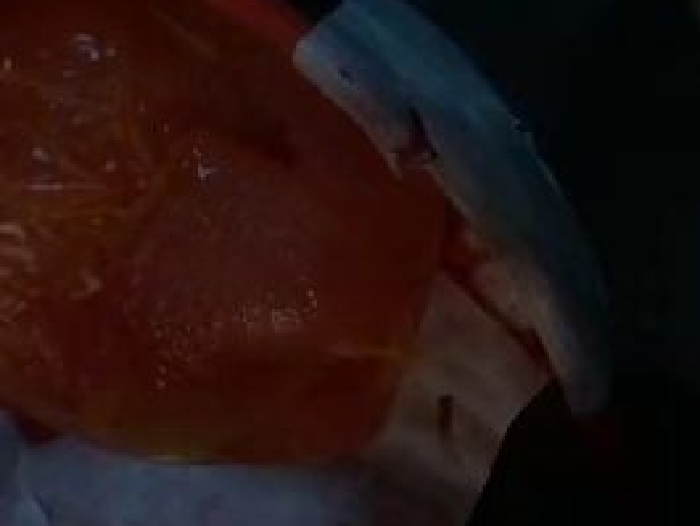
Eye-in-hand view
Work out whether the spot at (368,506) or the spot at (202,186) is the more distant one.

spot at (368,506)

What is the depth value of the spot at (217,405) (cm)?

13.3

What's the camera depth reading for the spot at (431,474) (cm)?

13.5

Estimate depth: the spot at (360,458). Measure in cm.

14.2

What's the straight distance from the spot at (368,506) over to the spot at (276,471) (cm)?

1.4

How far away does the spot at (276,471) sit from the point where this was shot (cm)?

14.9

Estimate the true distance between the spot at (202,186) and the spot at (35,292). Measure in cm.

2.5

